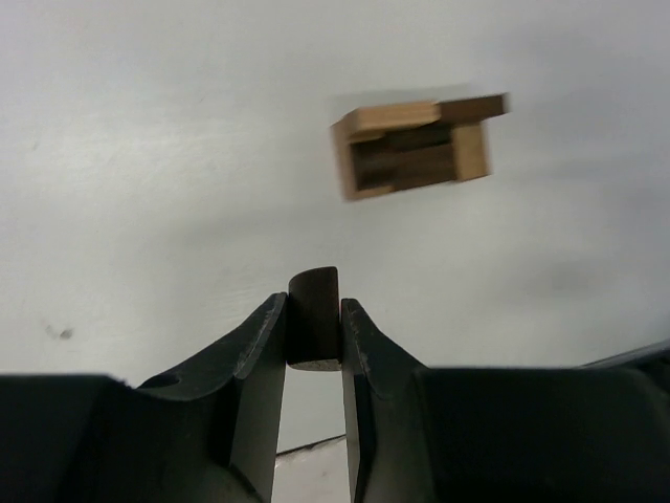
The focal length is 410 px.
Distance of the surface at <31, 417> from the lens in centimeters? 3.1 cm.
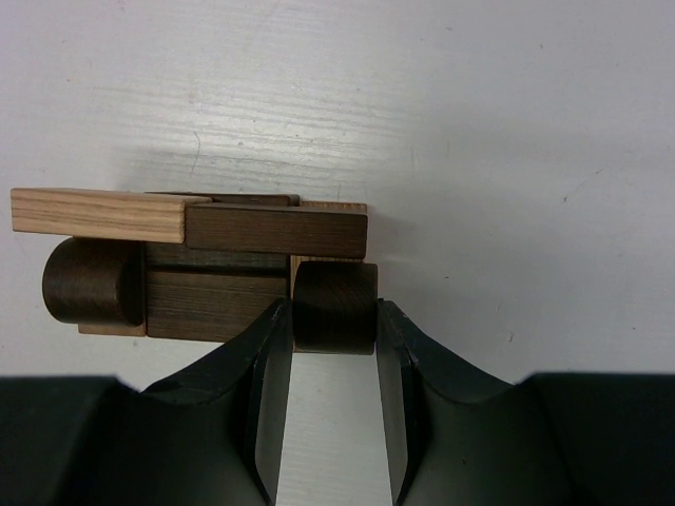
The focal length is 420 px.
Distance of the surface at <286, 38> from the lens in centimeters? 18.0 cm.
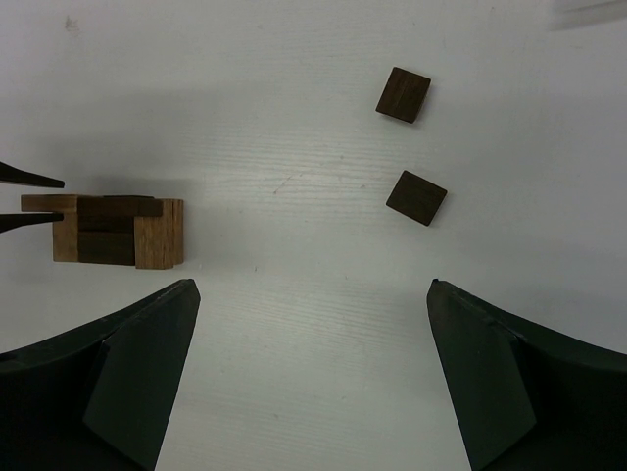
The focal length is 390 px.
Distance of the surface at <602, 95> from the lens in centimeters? 26.5 cm.
